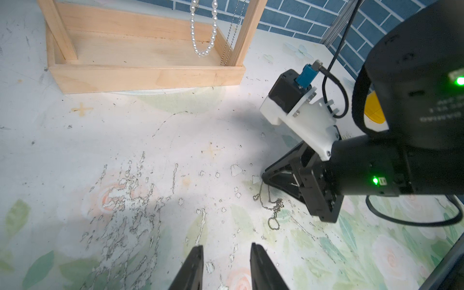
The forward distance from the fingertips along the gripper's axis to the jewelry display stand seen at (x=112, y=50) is 269 mm.
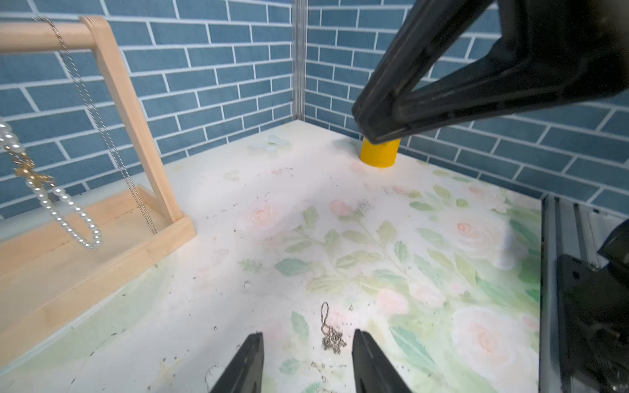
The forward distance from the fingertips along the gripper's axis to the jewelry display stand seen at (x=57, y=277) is 157 mm.
